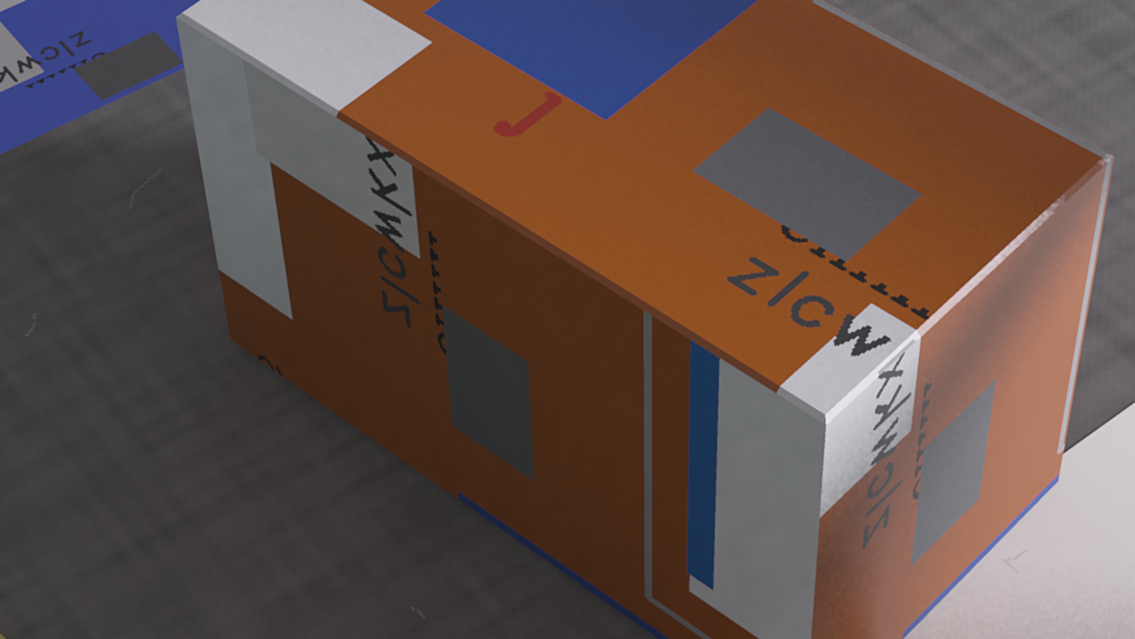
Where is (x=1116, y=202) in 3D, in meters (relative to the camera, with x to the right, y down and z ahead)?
(0.102, -0.022, 0.500)

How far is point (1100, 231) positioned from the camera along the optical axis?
410 millimetres

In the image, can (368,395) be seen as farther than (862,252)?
Yes

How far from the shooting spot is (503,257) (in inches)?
15.66

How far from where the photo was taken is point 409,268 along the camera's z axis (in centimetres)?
42.0

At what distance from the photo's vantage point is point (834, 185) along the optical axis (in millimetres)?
395

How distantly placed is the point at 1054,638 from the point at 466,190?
0.400 ft

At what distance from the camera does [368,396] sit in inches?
17.91

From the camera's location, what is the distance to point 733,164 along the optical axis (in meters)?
0.398

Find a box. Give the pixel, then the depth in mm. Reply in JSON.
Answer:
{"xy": [661, 285], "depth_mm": 382}

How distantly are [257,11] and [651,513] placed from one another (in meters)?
0.100

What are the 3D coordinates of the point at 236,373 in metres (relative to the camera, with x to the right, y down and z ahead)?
(-0.058, 0.009, 0.476)

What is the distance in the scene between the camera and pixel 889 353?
0.372 m

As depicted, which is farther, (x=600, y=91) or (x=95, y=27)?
(x=95, y=27)

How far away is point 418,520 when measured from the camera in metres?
0.453

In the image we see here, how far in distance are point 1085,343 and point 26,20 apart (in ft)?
3.671

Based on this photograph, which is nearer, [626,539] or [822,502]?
[822,502]

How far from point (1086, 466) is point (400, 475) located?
0.116 metres
